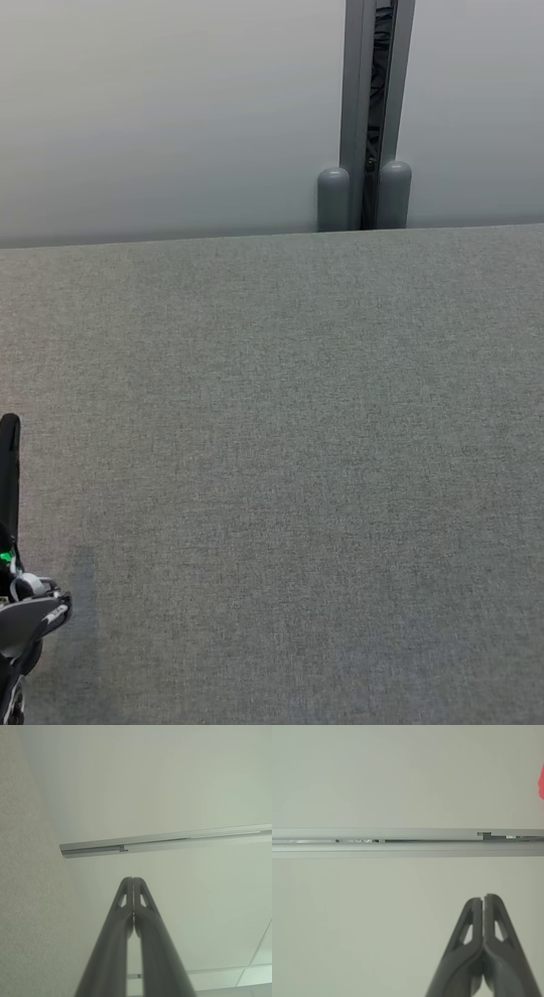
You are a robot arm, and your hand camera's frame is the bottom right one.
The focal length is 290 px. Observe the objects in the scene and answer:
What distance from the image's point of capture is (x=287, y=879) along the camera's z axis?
2.813ft

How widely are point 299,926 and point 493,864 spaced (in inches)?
22.15

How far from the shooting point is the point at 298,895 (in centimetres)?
86.6

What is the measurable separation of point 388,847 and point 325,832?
0.15 meters

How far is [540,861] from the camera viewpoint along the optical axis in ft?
2.29

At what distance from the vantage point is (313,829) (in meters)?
0.79

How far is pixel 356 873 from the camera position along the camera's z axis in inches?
32.04

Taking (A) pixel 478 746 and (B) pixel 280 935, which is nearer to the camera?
(A) pixel 478 746

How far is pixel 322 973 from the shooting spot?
931 millimetres

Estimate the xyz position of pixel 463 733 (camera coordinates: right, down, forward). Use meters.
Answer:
(0.122, -0.281, 0.654)

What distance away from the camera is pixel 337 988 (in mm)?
938

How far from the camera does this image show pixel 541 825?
67.0 centimetres

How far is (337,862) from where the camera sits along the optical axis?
2.672 ft

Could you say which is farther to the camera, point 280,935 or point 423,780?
point 280,935

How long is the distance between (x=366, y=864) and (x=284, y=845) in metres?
0.20

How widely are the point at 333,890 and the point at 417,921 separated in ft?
0.77

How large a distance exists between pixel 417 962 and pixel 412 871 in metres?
0.28

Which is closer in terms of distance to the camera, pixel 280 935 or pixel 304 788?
pixel 304 788

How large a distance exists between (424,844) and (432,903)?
6.40 inches

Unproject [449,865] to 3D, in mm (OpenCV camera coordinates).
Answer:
(104, 10, 757)

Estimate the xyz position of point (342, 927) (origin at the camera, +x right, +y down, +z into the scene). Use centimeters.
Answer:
(-17.6, 18.6, 87.2)
